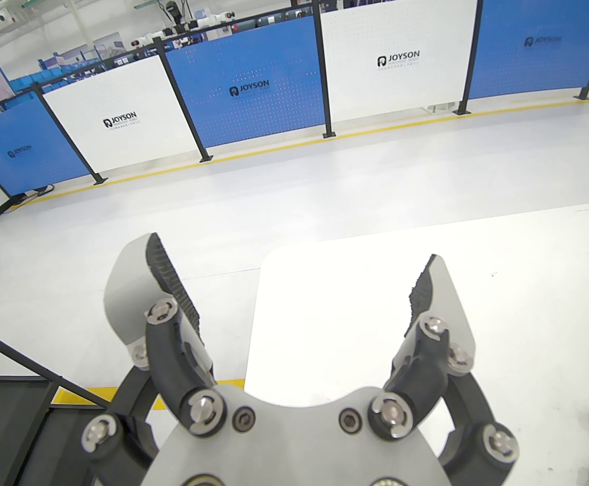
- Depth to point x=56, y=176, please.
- 2.965 m
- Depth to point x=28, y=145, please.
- 2.677 m
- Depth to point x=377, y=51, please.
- 2.323 m
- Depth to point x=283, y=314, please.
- 0.399 m
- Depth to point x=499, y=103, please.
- 2.604 m
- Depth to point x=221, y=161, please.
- 2.792 m
